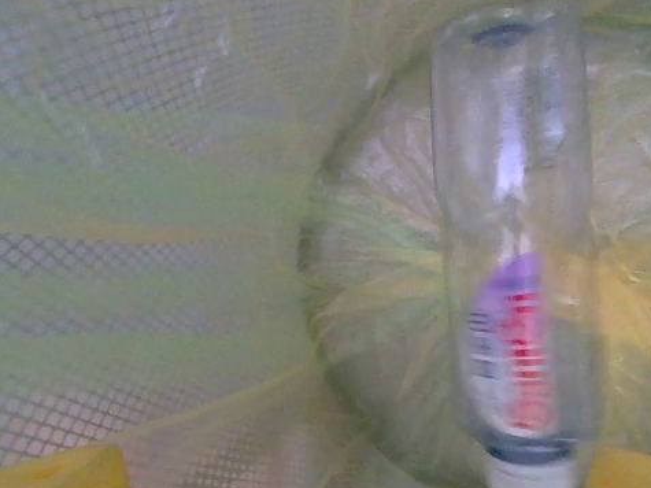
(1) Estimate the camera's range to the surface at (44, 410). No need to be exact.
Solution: The surface at (44, 410) sits about 11 centimeters away.
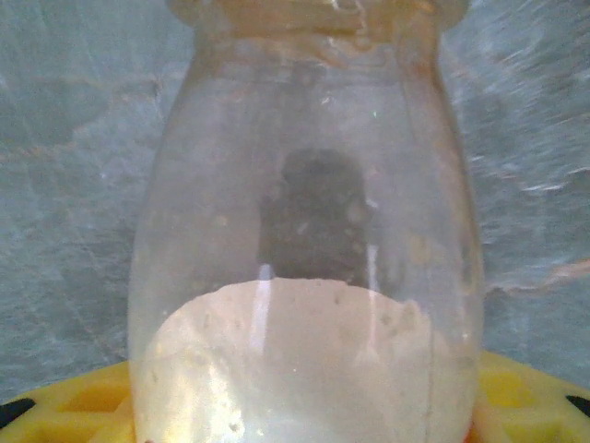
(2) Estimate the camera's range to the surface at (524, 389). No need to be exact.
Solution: The surface at (524, 389) sits about 6 centimeters away.
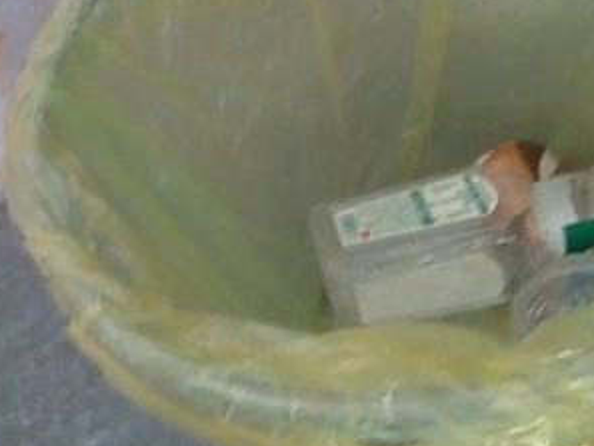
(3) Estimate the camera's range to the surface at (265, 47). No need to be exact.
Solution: The surface at (265, 47) sits about 38 centimeters away.
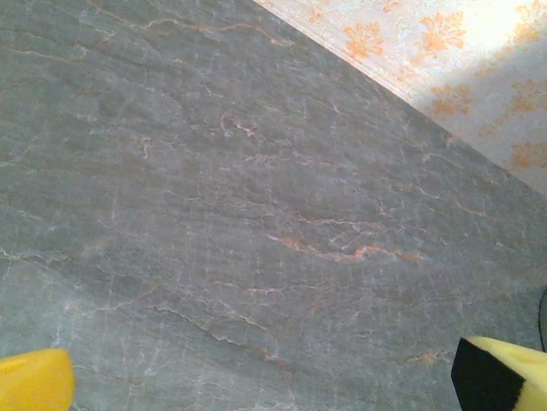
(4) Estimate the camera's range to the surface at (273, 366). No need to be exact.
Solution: The surface at (273, 366) sits about 29 centimeters away.
